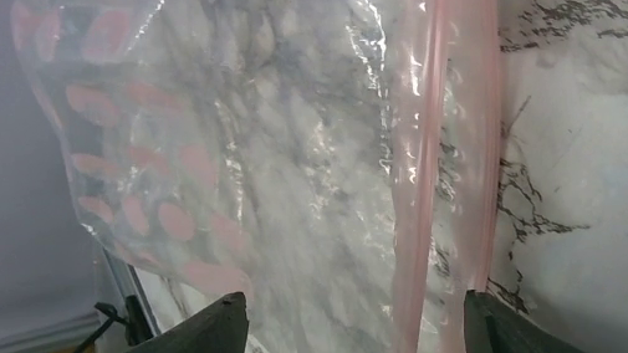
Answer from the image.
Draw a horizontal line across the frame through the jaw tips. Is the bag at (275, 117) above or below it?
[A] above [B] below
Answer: A
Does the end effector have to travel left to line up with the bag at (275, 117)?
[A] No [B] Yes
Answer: B
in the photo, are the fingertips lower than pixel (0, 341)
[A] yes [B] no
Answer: B
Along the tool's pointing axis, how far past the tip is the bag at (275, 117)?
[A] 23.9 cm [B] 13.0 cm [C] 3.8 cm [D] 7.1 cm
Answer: B
